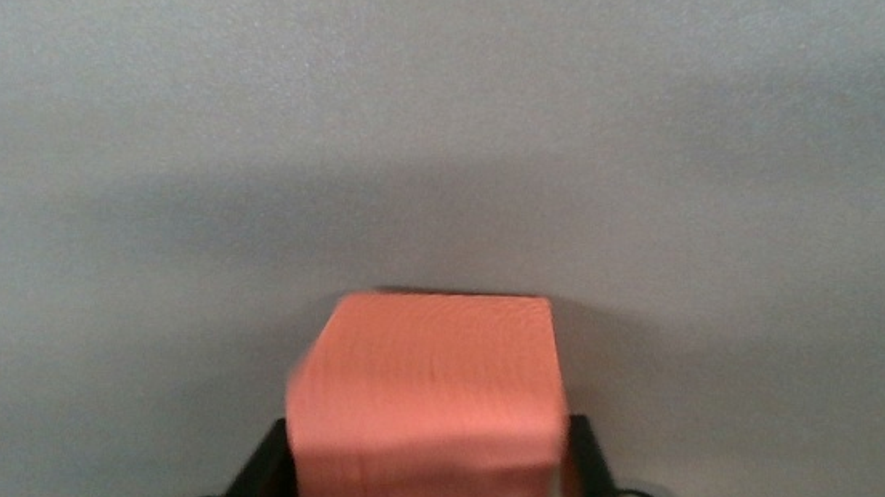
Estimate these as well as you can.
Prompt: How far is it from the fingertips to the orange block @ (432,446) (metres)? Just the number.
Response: 0.031

